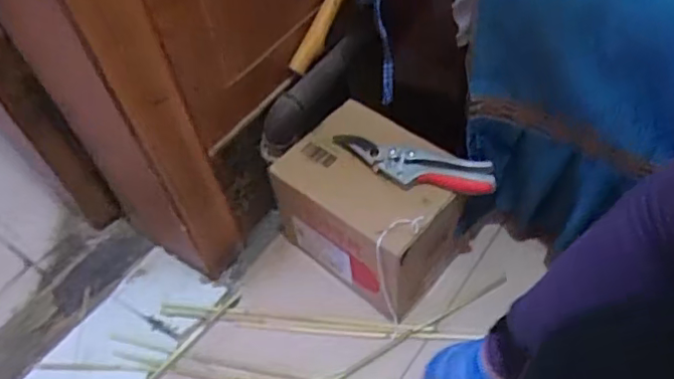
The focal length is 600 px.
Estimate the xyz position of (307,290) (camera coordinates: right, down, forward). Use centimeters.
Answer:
(-3.9, 13.5, 80.3)

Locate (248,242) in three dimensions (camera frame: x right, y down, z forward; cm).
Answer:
(-12.2, 7.5, 85.3)

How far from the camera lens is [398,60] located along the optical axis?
2.823 ft

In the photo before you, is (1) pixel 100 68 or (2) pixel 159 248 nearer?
(1) pixel 100 68

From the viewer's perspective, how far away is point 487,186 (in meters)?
0.66

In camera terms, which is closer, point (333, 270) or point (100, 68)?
point (100, 68)

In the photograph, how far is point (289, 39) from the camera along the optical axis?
0.71 metres

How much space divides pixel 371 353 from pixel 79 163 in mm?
441

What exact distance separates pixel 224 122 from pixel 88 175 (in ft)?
0.69

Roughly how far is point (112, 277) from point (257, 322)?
22.8 cm

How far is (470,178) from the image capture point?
665mm

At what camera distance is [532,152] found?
0.67m

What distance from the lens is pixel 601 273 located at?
0.39 m

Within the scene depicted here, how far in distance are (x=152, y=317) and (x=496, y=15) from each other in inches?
22.20

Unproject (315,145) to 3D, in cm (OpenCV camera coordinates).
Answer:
(-2.5, -5.3, 72.8)

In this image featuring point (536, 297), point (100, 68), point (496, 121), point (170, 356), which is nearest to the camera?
point (536, 297)

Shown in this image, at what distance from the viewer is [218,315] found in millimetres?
781

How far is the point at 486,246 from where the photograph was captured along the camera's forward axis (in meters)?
0.81

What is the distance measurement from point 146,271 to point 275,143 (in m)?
0.27

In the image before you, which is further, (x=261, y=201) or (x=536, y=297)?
(x=261, y=201)

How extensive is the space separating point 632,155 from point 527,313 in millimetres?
220

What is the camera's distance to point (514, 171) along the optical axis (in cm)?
72.0

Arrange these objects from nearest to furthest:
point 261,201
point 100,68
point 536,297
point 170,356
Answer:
point 536,297, point 100,68, point 170,356, point 261,201
